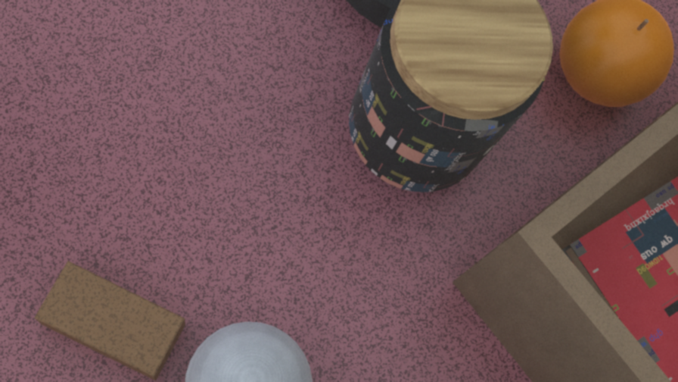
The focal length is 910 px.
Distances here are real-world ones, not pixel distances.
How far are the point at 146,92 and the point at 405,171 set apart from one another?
165 mm

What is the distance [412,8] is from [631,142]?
0.13m

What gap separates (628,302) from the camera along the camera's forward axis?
21.30 inches

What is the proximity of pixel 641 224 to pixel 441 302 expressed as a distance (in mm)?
133

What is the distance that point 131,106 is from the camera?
21.66 inches

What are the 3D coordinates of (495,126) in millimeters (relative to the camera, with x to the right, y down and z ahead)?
(78, -32, 457)

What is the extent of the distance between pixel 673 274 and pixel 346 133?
8.49 inches

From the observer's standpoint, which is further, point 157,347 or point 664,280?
point 664,280

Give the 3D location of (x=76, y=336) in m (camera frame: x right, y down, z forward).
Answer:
(-0.139, 0.077, 0.482)

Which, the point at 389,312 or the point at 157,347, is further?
the point at 389,312

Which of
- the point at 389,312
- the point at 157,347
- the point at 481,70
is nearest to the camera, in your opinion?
the point at 481,70

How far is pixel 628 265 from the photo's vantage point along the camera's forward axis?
0.55 metres

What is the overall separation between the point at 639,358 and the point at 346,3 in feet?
0.96

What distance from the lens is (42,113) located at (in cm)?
54.1

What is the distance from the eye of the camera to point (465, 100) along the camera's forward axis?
43.8 cm

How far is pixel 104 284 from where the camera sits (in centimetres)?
49.2

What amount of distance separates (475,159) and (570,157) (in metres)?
0.10

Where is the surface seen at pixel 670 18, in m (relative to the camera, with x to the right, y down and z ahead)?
(0.227, -0.118, 0.624)

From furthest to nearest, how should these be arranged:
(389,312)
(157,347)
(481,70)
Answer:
(389,312) → (157,347) → (481,70)

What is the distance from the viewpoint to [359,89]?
52.6 centimetres

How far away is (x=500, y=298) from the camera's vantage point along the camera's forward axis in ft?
1.64

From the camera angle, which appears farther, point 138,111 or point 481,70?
point 138,111

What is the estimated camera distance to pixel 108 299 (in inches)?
19.31
